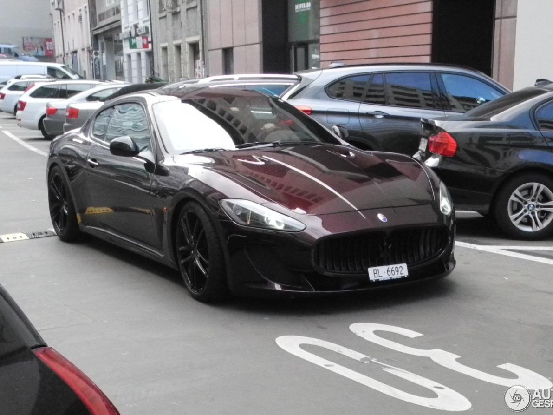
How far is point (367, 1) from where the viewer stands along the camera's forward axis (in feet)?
68.8

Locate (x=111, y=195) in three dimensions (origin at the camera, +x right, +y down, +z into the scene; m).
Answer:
(-1.36, -0.10, 6.90)

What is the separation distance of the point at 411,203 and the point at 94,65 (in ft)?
183

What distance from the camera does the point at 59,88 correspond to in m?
23.8

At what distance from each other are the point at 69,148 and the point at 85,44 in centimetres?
5986

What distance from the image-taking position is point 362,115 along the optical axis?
10.0 m

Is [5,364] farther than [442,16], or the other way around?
[442,16]

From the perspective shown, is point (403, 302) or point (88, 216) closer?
point (403, 302)

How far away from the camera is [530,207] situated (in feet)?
25.1

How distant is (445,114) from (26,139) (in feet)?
52.0

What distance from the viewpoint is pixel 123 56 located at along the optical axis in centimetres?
5071

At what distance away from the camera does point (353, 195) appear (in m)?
5.31

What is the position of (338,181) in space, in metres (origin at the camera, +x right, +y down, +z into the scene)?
(0.41, -0.17, 5.49)

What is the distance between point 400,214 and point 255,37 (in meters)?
23.9

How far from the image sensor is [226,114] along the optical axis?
6.55 metres

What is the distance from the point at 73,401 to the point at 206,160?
4188 mm

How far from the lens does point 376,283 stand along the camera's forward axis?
5227 mm

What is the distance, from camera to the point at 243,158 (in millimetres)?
5906

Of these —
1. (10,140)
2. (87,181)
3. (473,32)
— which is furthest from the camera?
(10,140)

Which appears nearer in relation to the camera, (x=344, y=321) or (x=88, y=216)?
(x=344, y=321)

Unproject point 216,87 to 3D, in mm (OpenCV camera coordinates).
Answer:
(-516, -1036, 7183)

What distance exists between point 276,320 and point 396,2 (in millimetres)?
15704

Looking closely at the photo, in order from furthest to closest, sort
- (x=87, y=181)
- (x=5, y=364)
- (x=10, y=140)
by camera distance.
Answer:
(x=10, y=140) > (x=87, y=181) > (x=5, y=364)
